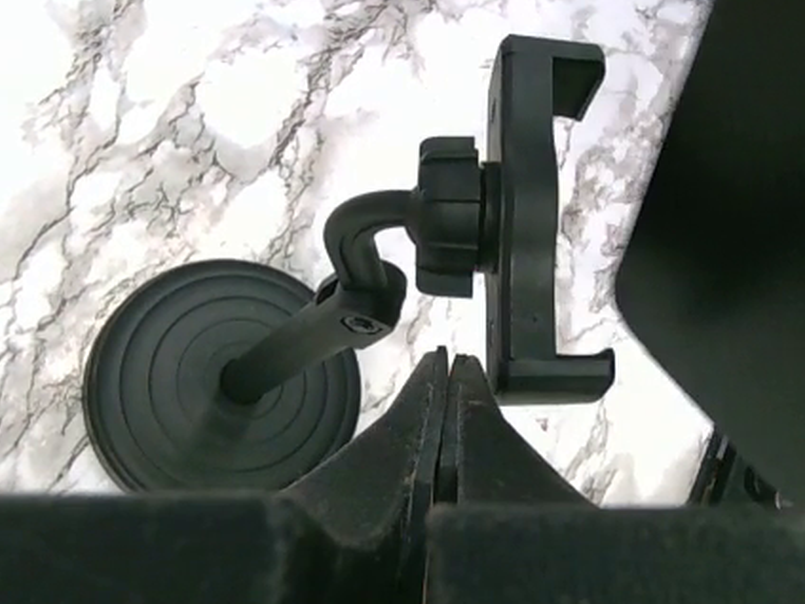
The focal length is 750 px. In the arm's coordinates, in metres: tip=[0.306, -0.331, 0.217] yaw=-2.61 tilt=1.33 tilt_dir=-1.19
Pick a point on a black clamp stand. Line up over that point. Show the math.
Black clamp stand: pixel (223, 375)
Spot straight below the gripper: (451, 374)
Offset right in the picture ≈ -0.008 m
Offset up in the picture ≈ 0.044 m
Picture right, in the arm's axes = (cos(yaw), sin(yaw)) = (cos(-2.61), sin(-2.61)) = (-0.862, -0.507)
Picture up, in the arm's axes = (-sin(yaw), cos(yaw)) = (0.507, -0.862)
Move = offset right × picture right + offset up × picture up = -0.008 × (-0.862, -0.507) + 0.044 × (0.507, -0.862) = (0.029, -0.034) m
Target = tip + move = (0.306, -0.331) + (0.029, -0.034) = (0.335, -0.365) m
Distance to move = √(0.029² + (-0.034)²) = 0.045 m
Lined up before the move (within 0.02 m)? 0.045 ≥ 0.02, so no
